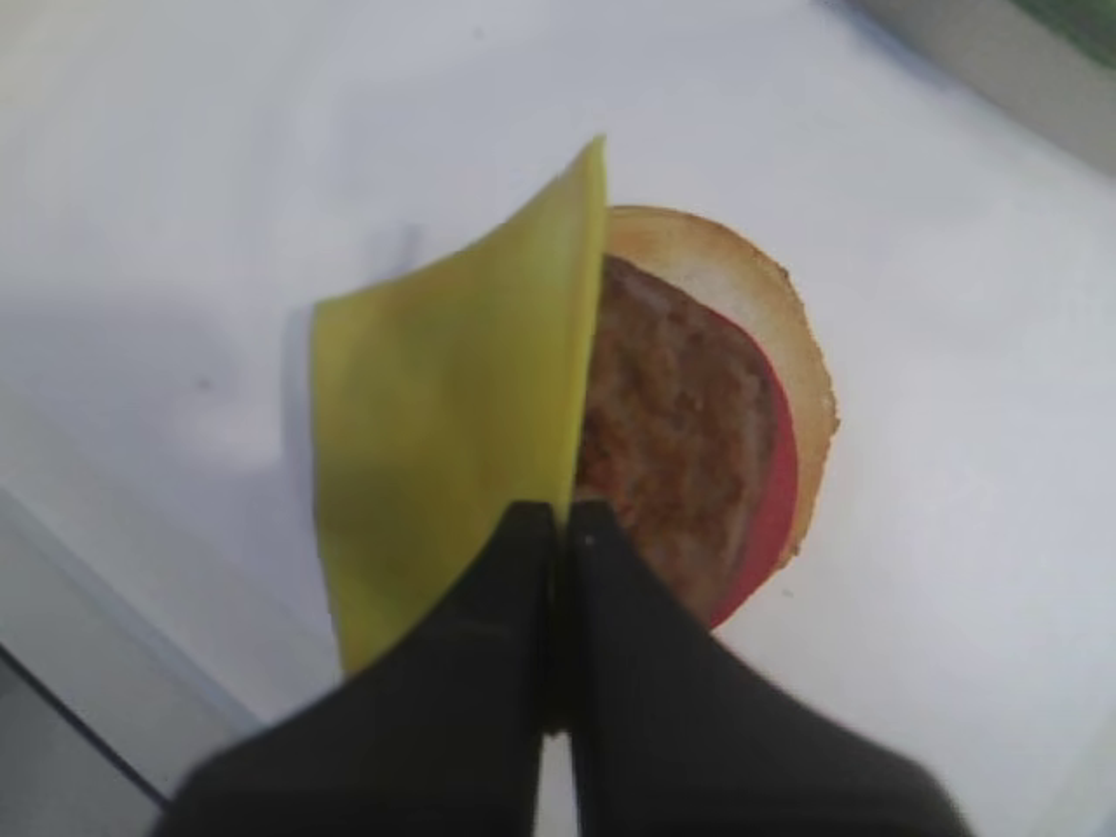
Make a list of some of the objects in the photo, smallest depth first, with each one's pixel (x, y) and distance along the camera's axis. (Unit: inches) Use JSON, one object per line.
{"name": "brown burger patty", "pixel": [679, 422], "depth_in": 6.6}
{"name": "red tomato slice", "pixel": [775, 513], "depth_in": 6.8}

